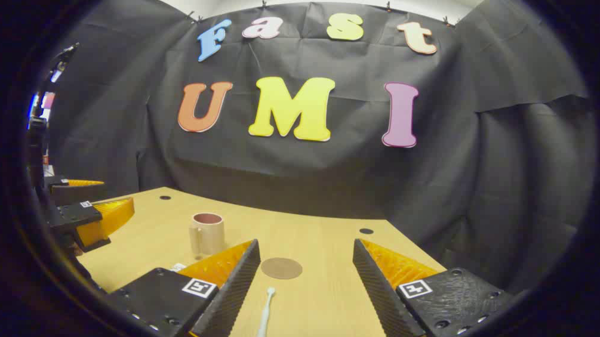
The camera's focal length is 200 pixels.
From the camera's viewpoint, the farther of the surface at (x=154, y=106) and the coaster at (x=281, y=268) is the surface at (x=154, y=106).
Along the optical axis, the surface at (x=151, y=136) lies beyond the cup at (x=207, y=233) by 20in.
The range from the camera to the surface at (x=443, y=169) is 26in.
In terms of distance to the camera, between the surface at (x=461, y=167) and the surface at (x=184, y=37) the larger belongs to the surface at (x=184, y=37).
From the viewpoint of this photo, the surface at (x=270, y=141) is 32in away.
